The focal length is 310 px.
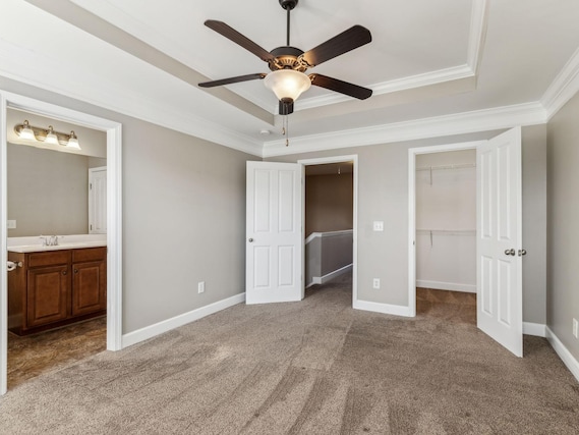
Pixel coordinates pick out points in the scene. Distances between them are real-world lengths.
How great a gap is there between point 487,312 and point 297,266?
92.1 inches

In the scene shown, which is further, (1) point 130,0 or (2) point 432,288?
(2) point 432,288

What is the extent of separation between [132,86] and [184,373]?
241 centimetres

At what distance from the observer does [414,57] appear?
98.1 inches

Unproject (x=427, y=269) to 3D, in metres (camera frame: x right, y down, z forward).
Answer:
(2.34, 0.88, 5.05)

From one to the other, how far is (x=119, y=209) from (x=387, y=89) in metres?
2.76

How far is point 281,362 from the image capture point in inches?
98.8

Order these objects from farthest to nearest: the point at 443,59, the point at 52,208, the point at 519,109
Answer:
1. the point at 52,208
2. the point at 519,109
3. the point at 443,59

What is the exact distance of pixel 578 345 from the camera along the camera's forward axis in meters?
2.18

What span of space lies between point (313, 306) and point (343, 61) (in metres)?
2.92

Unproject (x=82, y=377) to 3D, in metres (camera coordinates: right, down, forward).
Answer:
(-1.53, 1.18, 2.33)

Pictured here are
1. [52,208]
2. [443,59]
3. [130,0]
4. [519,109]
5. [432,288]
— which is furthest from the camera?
[432,288]

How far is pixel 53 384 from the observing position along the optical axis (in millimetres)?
2240

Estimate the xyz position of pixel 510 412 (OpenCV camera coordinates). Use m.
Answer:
(1.35, 1.19, 1.81)

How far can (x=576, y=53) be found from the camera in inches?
80.2

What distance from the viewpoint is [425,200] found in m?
5.05

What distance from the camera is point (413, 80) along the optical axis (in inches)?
112

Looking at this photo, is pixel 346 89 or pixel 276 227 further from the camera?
pixel 276 227

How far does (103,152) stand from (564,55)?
4.91 m

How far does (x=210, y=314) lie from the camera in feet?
12.2

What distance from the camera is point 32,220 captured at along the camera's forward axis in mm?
3719

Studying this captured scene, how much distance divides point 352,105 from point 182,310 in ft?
9.46

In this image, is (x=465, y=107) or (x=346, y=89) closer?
(x=346, y=89)
